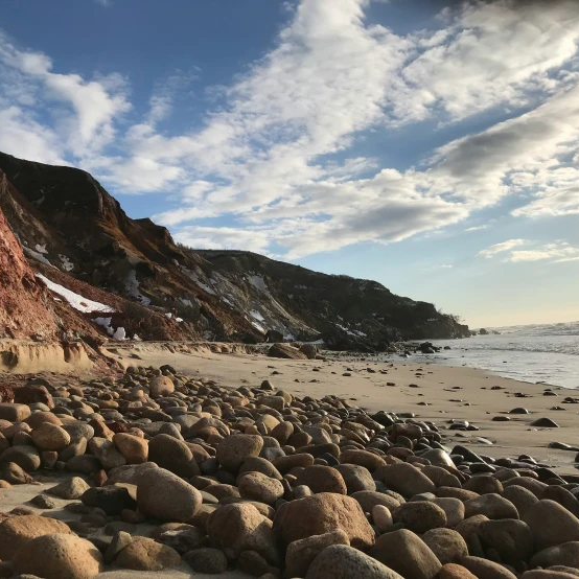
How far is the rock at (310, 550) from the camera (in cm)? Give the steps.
Opposite edges: (285, 576), (347, 534)
Real size ≈ 30.2 cm
Size in the image = sqrt((347 - 285)^2 + (576 - 534)^2) = 75 px
Focal length ≈ 520 px
Depth = focal length * real size / size in the image = 520 * 30.2 / 75 = 209.4 cm
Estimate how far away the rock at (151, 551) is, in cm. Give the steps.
Opposite edges: (117, 555), (181, 562)
Real size ≈ 26.3 cm
Size in the image = sqrt((181 - 117)^2 + (562 - 555)^2) = 64 px
Depth = focal length * real size / size in the image = 520 * 26.3 / 64 = 213.7 cm
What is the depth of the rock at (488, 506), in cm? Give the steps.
Opposite edges: (464, 507), (516, 507)
Real size ≈ 28.8 cm
Size in the image = 516 - 464 = 52 px
Depth = focal length * real size / size in the image = 520 * 28.8 / 52 = 288.0 cm
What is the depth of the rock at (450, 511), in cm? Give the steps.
Opposite edges: (436, 497), (454, 527)
Real size ≈ 19.1 cm
Size in the image = sqrt((454 - 436)^2 + (527 - 497)^2) = 35 px
Depth = focal length * real size / size in the image = 520 * 19.1 / 35 = 283.8 cm
